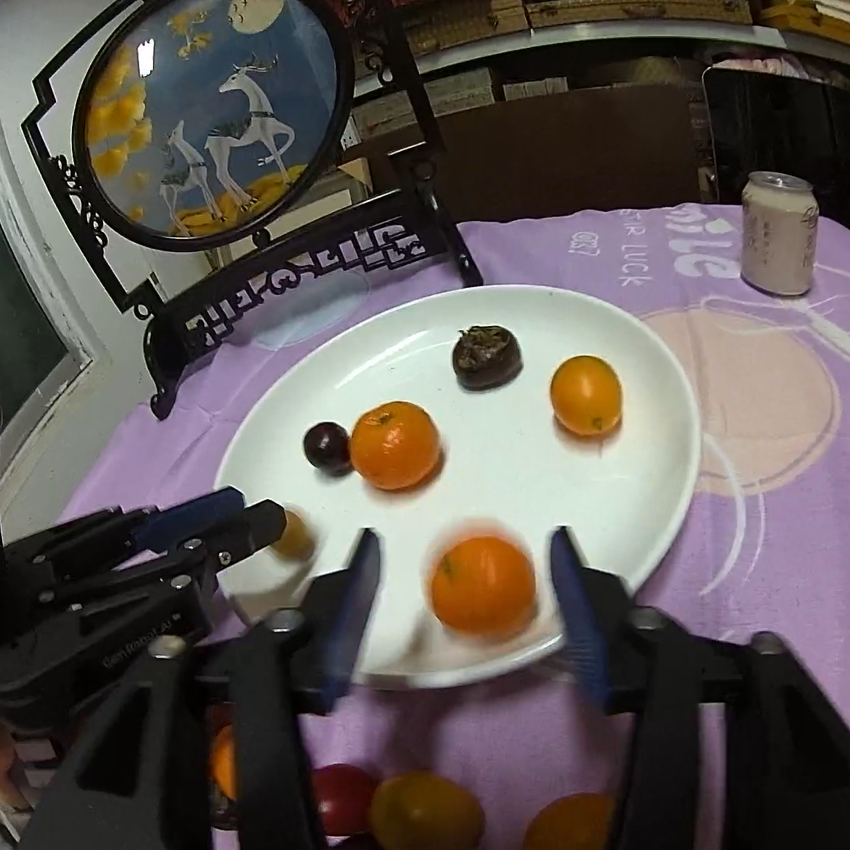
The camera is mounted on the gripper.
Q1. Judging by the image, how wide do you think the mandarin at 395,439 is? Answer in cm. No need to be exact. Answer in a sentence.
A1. For the mandarin at 395,439, the width is 5 centimetres.

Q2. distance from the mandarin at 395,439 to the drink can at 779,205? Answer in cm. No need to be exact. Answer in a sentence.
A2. Taking depth into account, the mandarin at 395,439 and the drink can at 779,205 are 30 centimetres apart.

